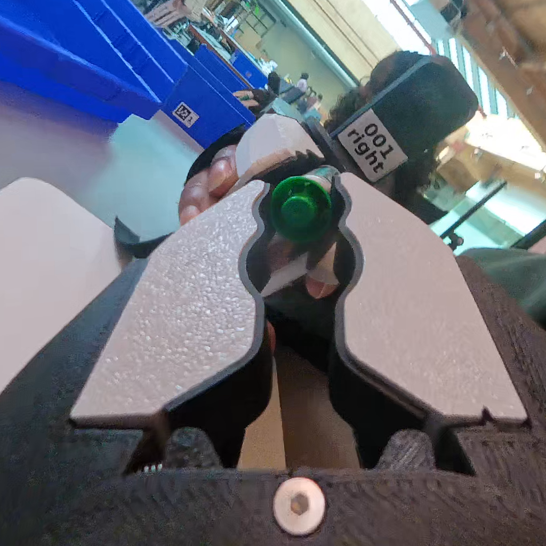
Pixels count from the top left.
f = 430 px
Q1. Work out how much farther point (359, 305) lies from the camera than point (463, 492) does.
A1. 0.029 m

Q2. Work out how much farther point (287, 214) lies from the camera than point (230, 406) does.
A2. 0.043 m

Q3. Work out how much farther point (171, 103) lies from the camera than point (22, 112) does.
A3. 0.420 m

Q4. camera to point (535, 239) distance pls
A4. 0.792 m

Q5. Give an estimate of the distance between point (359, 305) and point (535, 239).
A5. 0.867 m

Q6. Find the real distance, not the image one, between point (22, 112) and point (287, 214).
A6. 0.323 m

